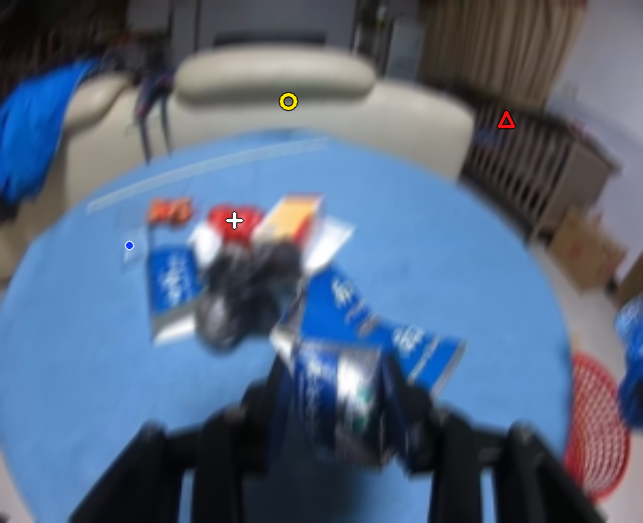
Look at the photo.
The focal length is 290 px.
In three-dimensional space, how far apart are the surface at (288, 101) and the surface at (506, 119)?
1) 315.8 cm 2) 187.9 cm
2
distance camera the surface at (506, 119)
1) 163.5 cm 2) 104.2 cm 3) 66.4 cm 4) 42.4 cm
1
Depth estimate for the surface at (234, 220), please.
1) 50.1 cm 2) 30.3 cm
2
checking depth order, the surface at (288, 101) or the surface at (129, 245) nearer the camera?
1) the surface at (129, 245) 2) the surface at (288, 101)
1
